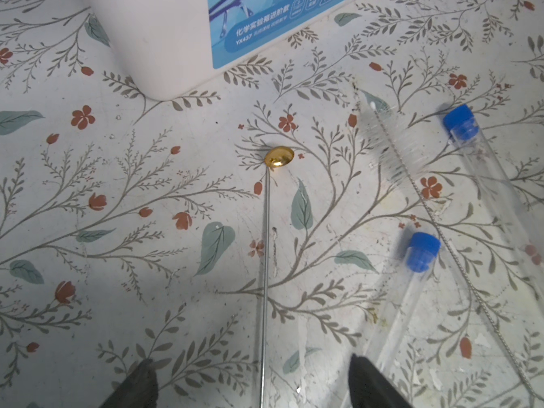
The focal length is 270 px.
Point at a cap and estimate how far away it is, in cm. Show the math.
Pixel: (424, 245)
Edges: (413, 271), (429, 234)
Size in pixels = √((429 − 413)² + (271 − 234)²) = 40 px
Physical size ≈ 2.3 cm
Distance from the camera = focal length × physical size / size in pixels = 270 × 2.3 / 40 = 15.5 cm
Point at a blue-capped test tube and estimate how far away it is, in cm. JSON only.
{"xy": [542, 277], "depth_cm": 17.1}
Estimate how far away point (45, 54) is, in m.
0.20
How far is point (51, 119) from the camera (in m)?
0.19
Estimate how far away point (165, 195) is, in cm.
17.7
